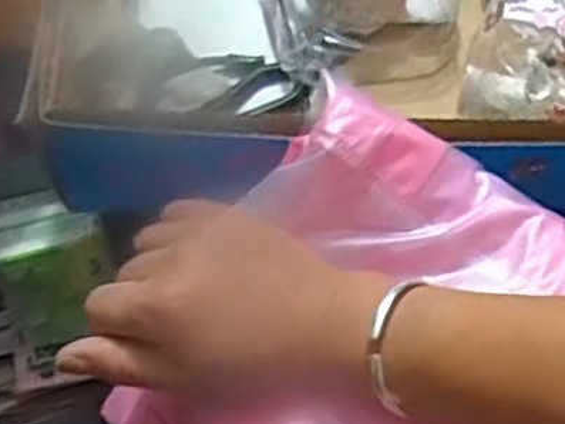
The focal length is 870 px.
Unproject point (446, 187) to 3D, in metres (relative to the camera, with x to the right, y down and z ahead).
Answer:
(0.080, -0.012, 0.424)

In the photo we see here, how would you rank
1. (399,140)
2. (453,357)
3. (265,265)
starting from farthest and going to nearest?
(399,140) → (265,265) → (453,357)

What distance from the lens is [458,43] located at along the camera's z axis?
1.947 feet

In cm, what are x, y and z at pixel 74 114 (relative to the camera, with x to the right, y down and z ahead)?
(-10.8, -5.0, 48.2)

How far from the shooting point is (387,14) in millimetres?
590

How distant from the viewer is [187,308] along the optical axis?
14.65 inches

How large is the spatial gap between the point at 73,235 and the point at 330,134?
0.729 ft

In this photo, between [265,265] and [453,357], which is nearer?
[453,357]

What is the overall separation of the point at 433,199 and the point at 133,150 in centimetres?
17.2

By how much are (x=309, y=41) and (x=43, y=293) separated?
9.06 inches

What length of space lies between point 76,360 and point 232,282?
0.075m

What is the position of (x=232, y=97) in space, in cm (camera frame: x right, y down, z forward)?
(-3.0, -7.0, 55.6)

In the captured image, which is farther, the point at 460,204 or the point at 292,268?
the point at 460,204

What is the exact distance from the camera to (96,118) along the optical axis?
487 millimetres

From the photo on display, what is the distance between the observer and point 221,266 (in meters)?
0.378

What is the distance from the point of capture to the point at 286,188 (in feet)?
1.387

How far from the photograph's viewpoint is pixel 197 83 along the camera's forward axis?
555mm

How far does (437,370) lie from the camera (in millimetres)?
336

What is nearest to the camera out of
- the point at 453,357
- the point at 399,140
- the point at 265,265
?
the point at 453,357

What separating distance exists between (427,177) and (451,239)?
0.033 m

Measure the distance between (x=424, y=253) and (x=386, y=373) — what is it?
8.5cm

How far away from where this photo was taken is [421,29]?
23.69 inches
